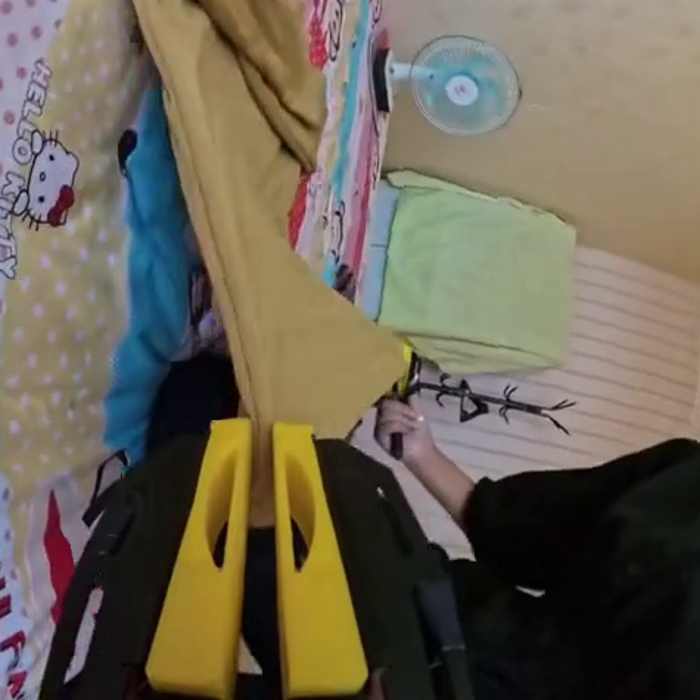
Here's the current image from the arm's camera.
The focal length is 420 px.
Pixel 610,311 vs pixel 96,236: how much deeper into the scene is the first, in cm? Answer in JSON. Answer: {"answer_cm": 201}
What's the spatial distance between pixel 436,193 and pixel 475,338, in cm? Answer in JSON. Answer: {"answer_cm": 71}
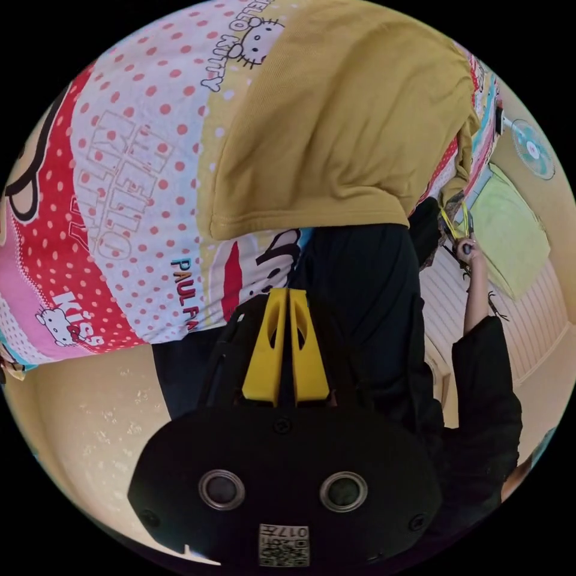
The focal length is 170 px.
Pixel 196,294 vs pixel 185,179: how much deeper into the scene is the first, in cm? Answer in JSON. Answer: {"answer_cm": 9}
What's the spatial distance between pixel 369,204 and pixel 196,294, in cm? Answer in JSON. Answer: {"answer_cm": 23}
